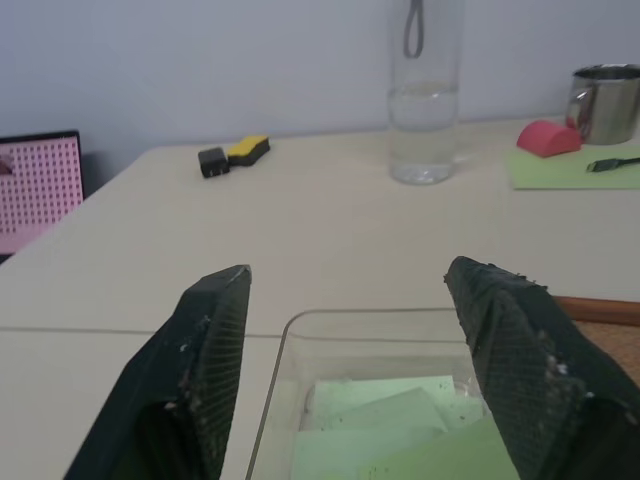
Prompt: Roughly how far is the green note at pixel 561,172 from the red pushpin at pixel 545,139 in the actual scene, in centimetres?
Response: approx. 5.3 centimetres

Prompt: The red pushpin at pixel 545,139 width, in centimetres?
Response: approx. 4.2 centimetres

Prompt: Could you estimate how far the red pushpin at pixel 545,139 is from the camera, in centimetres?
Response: approx. 45.4 centimetres

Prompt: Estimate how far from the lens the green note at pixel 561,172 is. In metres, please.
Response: approx. 0.424 metres

